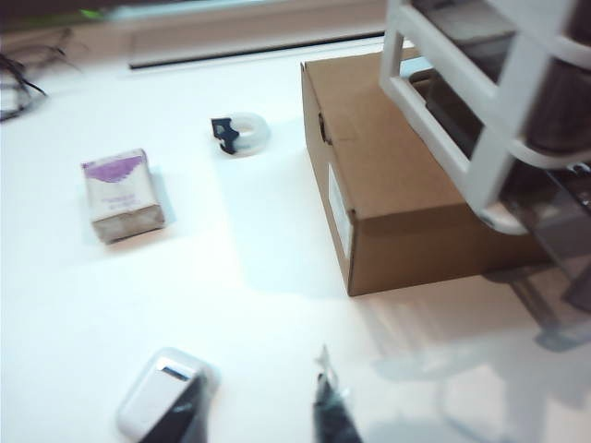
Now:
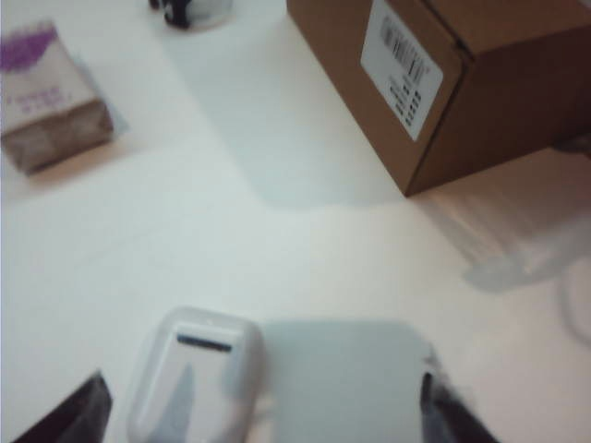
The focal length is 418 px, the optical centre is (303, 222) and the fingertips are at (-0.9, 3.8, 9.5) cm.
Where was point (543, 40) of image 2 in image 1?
[415, 212]
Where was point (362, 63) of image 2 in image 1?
[329, 199]
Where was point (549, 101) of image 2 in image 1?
[452, 245]
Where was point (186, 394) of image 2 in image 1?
[153, 401]
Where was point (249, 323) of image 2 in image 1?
[205, 365]
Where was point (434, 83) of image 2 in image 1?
[347, 228]
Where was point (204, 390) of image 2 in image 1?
[163, 401]
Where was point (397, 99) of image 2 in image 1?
[340, 229]
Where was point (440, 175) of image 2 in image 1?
[374, 286]
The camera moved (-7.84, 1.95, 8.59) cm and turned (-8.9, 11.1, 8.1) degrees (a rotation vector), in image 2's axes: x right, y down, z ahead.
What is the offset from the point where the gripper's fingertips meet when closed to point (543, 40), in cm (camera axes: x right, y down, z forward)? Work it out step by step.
Match in image 1: (415, 212)
Lens distortion: small
Without the rotation = (415, 212) rotated by (8.9, -11.1, -8.1) degrees = (326, 138)
Shift in x = 326 - 543 = -217 px
Pixels from centre = 326 - 303 = 23 px
Depth = (focal length · move right - pixels from centre · move ahead) / shift = (418 · (-7.84) - 23 · 8.59) / (-217) = (-3277.12 - 197.57) / (-217) = -3474.69 / (-217) = 16.0 cm
Right of the camera = (x - centre x) · depth / focal length = (543 - 303) · 16.0 / 418 = 9.2 cm
Down from the camera = (y - centre y) · depth / focal length = (40 - 222) · 16.0 / 418 = -7.0 cm
Offset = (right, down, depth) - fingertips = (9.2, -7.0, 16.0) - (-0.9, 3.8, 9.5) = (10.1, -10.8, 6.5) cm
Would closing now pinch that exact spot? no
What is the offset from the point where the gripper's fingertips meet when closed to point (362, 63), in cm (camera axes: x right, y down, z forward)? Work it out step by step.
Match in image 1: (329, 199)
Lens distortion: small
Without the rotation = (329, 199) rotated by (8.9, -11.1, -8.1) degrees = (239, 135)
Shift in x = 239 - 362 = -123 px
Pixels from centre = 239 - 303 = -64 px
Depth = (focal length · move right - pixels from centre · move ahead) / shift = (418 · (-7.84) - (-64) · 8.59) / (-123) = (-3277.12 - (-549.76)) / (-123) = -2727.36 / (-123) = 22.2 cm
Right of the camera = (x - centre x) · depth / focal length = (362 - 303) · 22.2 / 418 = 3.1 cm
Down from the camera = (y - centre y) · depth / focal length = (63 - 222) · 22.2 / 418 = -8.4 cm
Offset = (right, down, depth) - fingertips = (3.1, -8.4, 22.2) - (-0.9, 3.8, 9.5) = (4.0, -12.2, 12.7) cm
Would closing now pinch that exact spot? no
